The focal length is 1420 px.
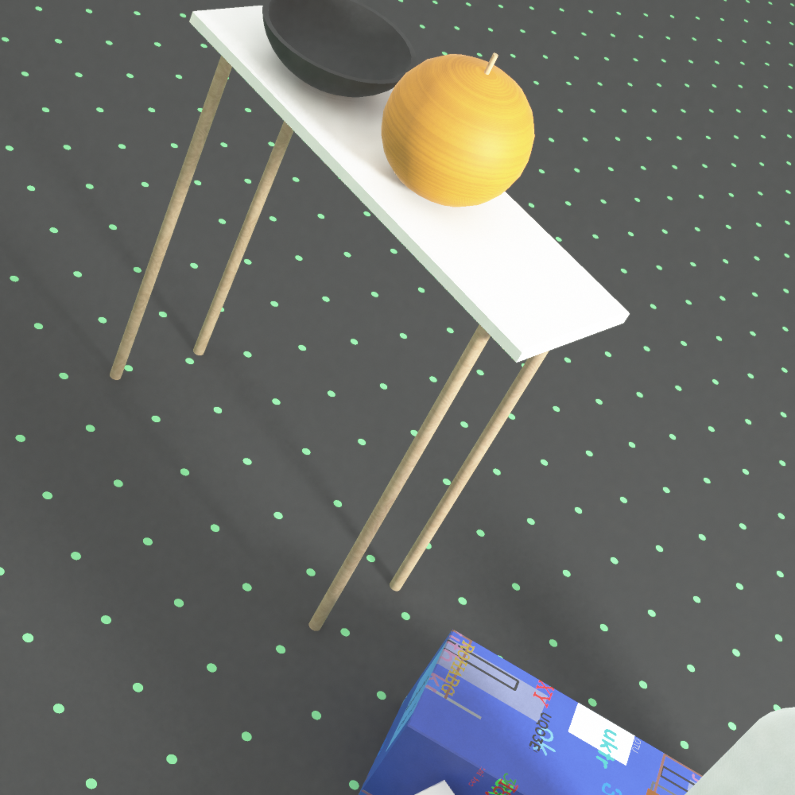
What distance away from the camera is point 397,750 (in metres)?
0.698

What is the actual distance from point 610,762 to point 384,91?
1.172 feet

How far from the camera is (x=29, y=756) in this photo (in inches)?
26.66

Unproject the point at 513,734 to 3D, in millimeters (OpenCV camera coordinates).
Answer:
(58, 168, 706)

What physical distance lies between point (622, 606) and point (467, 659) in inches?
8.11

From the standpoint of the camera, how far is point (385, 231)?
3.602 ft

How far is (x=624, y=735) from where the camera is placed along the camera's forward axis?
0.734m

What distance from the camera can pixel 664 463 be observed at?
1026mm

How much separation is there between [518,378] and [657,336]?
440mm

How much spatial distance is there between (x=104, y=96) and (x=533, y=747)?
0.624m

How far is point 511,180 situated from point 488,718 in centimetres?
26.6

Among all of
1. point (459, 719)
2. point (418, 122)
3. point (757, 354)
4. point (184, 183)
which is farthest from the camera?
point (757, 354)

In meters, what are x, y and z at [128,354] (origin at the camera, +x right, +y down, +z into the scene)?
(-0.164, -0.026, 0.863)

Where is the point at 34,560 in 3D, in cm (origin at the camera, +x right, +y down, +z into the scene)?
(-19.4, 8.7, 75.8)

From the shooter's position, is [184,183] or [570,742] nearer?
[570,742]

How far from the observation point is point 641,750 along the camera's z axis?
73.1 cm

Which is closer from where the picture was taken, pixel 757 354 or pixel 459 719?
pixel 459 719

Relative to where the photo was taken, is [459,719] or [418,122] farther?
[459,719]

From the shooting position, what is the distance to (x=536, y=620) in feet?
2.847

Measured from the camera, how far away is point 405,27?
4.426 feet

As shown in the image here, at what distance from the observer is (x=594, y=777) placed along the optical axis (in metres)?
0.707

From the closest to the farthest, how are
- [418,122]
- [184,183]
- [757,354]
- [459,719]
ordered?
[418,122] → [459,719] → [184,183] → [757,354]

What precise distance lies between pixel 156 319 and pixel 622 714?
15.25 inches
